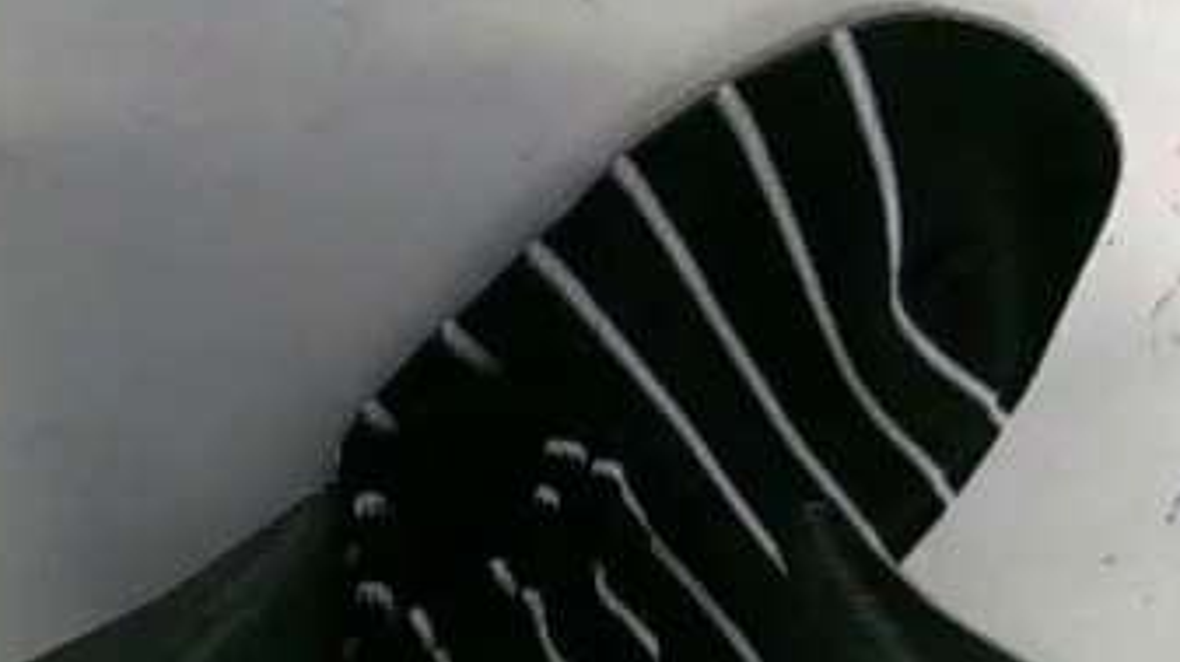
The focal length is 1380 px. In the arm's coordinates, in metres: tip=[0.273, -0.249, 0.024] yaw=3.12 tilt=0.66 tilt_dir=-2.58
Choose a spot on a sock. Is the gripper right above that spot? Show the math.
Sock: pixel (800, 302)
Spot straight below the gripper: (521, 485)
Error right in the picture ≈ 0.037 m
Error up in the picture ≈ 0.015 m
Picture right, in the arm's axes = (cos(yaw), sin(yaw)) = (cos(3.12), sin(3.12)) = (-1.000, 0.022)
Picture up, in the arm's axes = (-sin(yaw), cos(yaw)) = (-0.022, -1.000)
Move = error right · picture right + error up · picture up = 0.037 · (-1.000, 0.022) + 0.015 · (-0.022, -1.000) = (-0.037, -0.014) m
Goal = tip + move = (0.273, -0.249) + (-0.037, -0.014) = (0.236, -0.263) m
Distance to move = √((-0.037)² + (-0.014)²) = 0.040 m
Lined up (within 0.02 m)? 0.040 ≥ 0.02, so no
